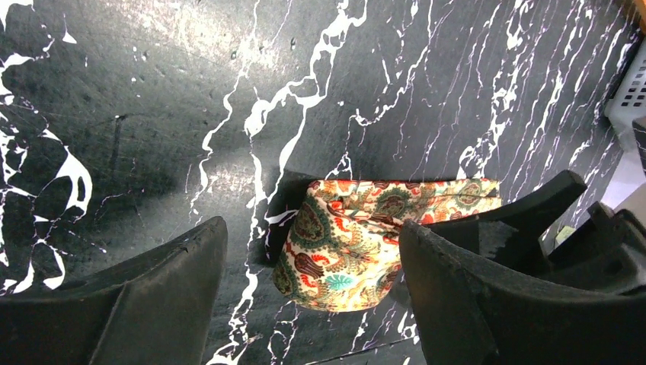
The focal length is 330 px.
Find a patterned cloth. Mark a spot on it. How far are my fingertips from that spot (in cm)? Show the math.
Where the fingertips would meet: pixel (311, 224), depth ≈ 14.9 cm
Patterned cloth: pixel (340, 264), depth ≈ 19.2 cm
Forward = object depth - fingertip depth = 19.2 - 14.9 = 4.3 cm
Right of the fingertips ≈ 1.6 cm
Down from the fingertips ≈ 2.8 cm
Distance = √(forward² + right² + down²) = √(4.3² + 1.6² + 2.8²) = 5.4 cm
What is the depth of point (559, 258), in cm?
20.7
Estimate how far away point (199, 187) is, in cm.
17.3
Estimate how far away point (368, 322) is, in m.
0.306
